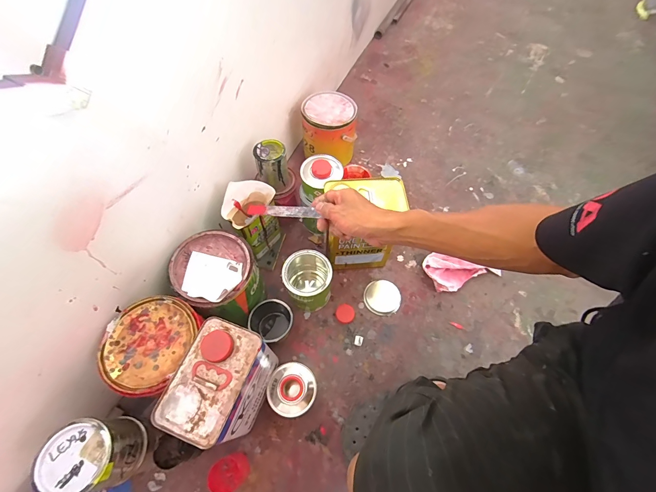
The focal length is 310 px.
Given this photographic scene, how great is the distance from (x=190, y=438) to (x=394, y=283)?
550 mm

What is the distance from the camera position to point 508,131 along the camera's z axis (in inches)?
42.11

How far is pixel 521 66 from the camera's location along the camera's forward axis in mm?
1261

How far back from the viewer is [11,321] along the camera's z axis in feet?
1.34

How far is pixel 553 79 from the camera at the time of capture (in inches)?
48.41

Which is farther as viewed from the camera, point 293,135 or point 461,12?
point 461,12

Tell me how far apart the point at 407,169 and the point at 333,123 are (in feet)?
0.97

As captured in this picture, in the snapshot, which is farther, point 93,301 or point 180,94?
point 180,94

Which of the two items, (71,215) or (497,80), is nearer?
(71,215)

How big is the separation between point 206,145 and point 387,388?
646mm

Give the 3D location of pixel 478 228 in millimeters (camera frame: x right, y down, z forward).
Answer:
(197, -23, 403)

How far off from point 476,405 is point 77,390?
642mm

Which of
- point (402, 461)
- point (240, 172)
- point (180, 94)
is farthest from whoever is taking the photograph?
point (240, 172)

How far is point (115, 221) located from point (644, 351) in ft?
2.06

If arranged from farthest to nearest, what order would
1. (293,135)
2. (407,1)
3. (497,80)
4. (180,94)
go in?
(407,1) → (497,80) → (293,135) → (180,94)

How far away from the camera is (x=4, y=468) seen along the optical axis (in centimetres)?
47.1

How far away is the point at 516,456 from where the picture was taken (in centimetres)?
27.1

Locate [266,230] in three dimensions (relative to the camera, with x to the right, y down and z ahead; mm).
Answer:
(-149, -39, 759)

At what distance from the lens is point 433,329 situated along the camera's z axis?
0.77 m

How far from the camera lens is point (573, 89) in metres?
1.21

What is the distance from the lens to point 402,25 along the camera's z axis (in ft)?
4.52

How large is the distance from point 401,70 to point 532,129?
54.8 cm

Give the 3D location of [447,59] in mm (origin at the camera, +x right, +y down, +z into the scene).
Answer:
(498, -779, 1282)
